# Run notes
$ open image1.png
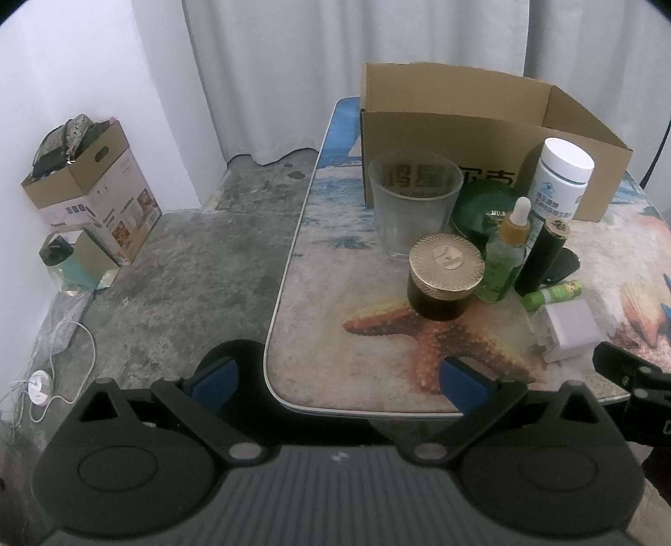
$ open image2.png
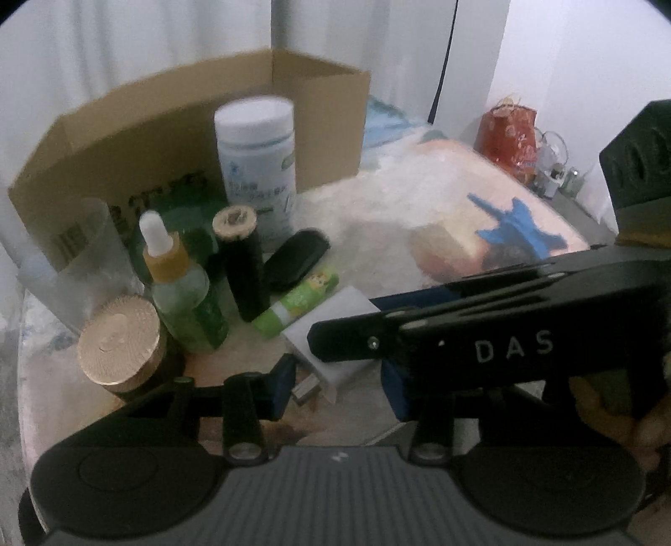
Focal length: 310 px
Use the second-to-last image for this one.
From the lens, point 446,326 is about 24cm away.
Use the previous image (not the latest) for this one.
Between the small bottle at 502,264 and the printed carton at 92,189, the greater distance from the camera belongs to the printed carton.
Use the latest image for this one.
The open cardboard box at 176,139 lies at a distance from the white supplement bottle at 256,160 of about 7cm.
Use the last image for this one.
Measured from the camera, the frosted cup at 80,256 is 13cm away.
